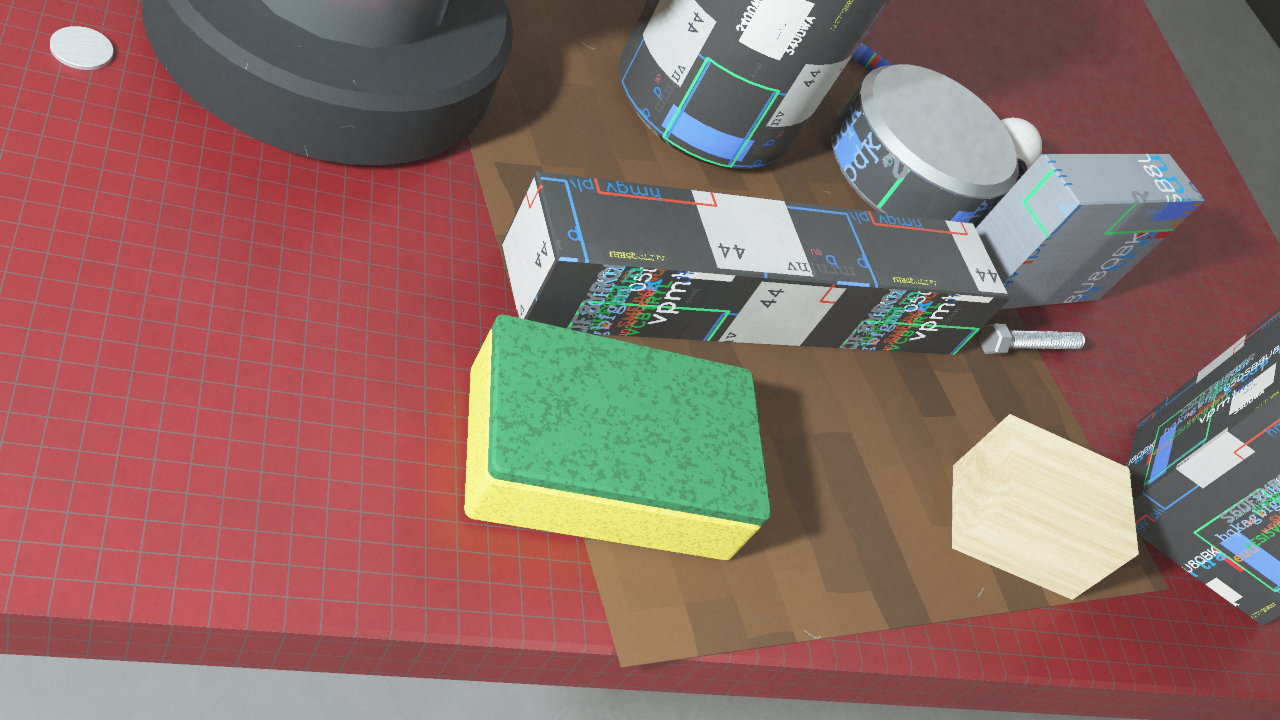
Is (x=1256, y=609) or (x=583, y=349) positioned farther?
(x=1256, y=609)

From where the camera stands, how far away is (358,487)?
369mm

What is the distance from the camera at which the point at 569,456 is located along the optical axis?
0.367 metres

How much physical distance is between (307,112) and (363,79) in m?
0.023

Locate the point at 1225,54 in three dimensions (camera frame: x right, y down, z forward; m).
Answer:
(1.404, -0.732, 2.920)

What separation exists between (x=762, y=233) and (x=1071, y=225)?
0.473 ft

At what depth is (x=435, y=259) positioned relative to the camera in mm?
436

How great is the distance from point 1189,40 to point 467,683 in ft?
8.118

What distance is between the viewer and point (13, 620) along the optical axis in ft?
1.028

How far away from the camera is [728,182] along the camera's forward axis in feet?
1.735

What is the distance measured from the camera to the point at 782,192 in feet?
1.772

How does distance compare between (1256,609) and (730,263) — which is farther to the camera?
(1256,609)

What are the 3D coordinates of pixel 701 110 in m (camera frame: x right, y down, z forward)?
(0.025, -0.103, 0.504)

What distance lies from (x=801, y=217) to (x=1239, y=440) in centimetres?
18.2

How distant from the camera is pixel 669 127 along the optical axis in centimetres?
51.5

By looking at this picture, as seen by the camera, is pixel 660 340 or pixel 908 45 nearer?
pixel 660 340

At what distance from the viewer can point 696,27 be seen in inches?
19.04
